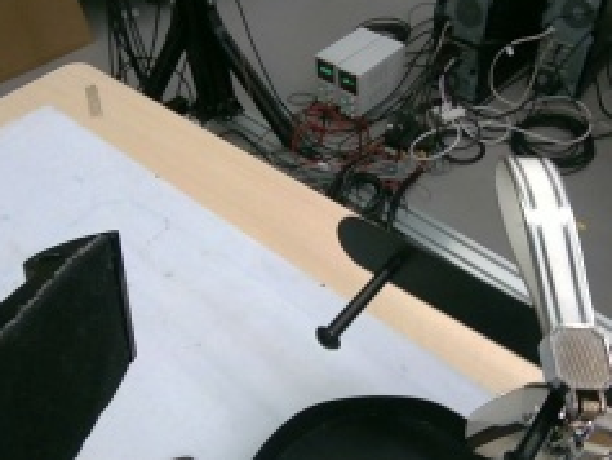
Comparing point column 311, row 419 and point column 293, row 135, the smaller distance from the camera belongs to point column 311, row 419.
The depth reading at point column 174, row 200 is 484mm.
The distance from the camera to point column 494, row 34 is 1426mm.
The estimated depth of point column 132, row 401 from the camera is 364mm.
